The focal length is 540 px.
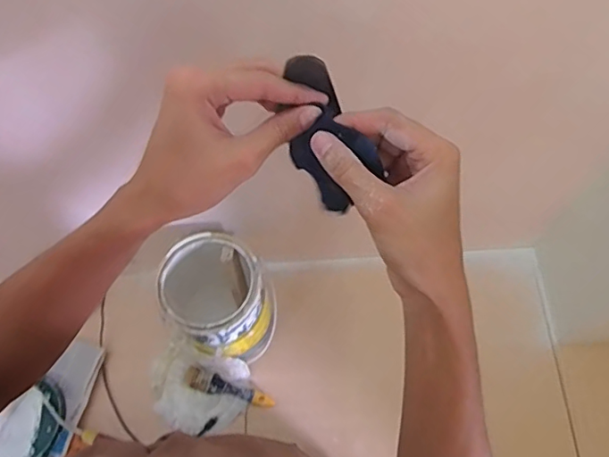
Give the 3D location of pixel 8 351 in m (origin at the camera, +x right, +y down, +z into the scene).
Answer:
(-0.231, 0.096, 0.417)

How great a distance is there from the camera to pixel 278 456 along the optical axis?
56.6cm

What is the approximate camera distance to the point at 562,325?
1015mm

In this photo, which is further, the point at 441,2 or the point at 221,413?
the point at 221,413

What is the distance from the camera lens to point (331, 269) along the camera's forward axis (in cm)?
109.5

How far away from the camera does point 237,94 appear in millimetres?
329

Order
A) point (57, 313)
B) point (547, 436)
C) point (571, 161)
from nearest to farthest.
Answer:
point (57, 313)
point (571, 161)
point (547, 436)

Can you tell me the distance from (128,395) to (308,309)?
397mm

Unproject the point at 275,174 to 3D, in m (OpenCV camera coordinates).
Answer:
(-0.062, -0.115, 1.136)

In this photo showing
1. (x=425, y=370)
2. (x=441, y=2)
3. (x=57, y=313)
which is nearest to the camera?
(x=425, y=370)

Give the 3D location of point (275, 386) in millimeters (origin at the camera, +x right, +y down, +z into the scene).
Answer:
(-58, 314, 1068)

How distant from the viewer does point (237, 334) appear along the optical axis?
895mm

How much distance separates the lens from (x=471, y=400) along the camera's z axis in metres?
0.363

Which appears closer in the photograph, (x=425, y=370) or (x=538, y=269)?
(x=425, y=370)

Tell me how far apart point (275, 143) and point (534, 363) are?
89.4cm

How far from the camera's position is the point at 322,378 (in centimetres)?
104.5

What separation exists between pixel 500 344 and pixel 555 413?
156mm

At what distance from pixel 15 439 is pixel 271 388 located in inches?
19.35

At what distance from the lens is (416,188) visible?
1.091 ft

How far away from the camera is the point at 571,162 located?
0.826m

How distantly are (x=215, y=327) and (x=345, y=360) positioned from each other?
0.303 m

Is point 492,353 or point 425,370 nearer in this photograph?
point 425,370

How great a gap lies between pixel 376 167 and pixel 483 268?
0.799 meters
